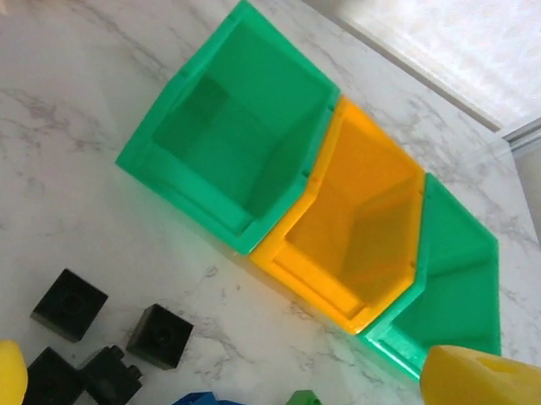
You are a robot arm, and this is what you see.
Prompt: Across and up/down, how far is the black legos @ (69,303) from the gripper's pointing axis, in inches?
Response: It's 3.6 inches left and 3.0 inches down.

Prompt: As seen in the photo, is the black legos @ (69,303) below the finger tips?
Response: No.

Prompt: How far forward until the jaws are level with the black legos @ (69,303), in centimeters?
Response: 11.7 centimeters in the pointing direction.

